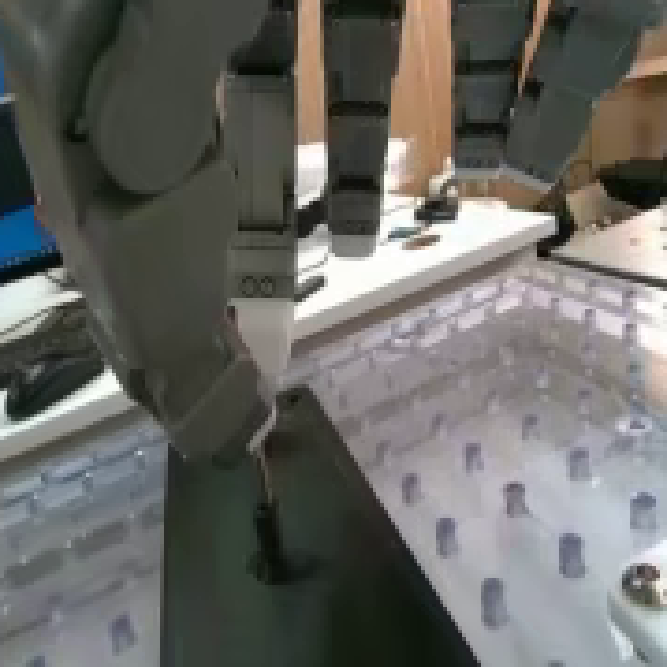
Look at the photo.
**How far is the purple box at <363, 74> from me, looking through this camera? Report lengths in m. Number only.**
Not in this picture.

